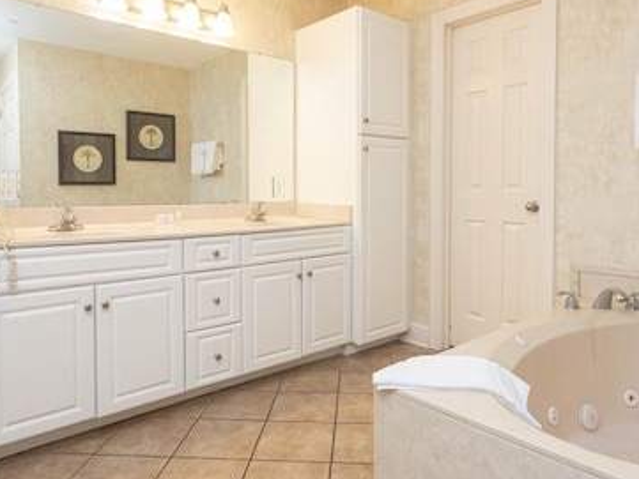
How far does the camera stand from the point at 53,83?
2201 mm

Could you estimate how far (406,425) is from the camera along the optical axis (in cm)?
126

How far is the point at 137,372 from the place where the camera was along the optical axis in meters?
2.03

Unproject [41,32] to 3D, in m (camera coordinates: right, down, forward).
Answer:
(-1.28, -0.96, 2.15)

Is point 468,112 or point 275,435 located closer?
point 275,435

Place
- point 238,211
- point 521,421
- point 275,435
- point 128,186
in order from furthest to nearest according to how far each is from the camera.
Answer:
point 238,211 → point 128,186 → point 275,435 → point 521,421

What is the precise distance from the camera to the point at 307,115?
301 cm

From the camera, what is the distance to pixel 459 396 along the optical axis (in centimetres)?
121

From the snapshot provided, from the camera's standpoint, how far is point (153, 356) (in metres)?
2.07

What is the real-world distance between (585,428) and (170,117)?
2387 millimetres

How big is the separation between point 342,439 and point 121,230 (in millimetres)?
1377

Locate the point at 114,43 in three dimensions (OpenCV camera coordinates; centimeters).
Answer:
(-104, -100, 235)

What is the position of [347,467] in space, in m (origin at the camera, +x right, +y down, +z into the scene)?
(0.10, 0.81, 1.76)

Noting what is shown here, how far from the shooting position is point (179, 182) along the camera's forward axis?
264 cm

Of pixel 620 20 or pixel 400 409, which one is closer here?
pixel 400 409

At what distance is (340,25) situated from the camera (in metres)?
2.74

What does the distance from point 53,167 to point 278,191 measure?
4.21ft

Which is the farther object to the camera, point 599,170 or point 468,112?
point 468,112

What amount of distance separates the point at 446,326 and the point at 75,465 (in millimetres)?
2072

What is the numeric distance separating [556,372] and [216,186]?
77.5 inches

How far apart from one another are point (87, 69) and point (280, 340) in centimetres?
166

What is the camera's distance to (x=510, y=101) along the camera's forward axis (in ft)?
8.36

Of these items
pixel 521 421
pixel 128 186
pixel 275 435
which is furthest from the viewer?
pixel 128 186
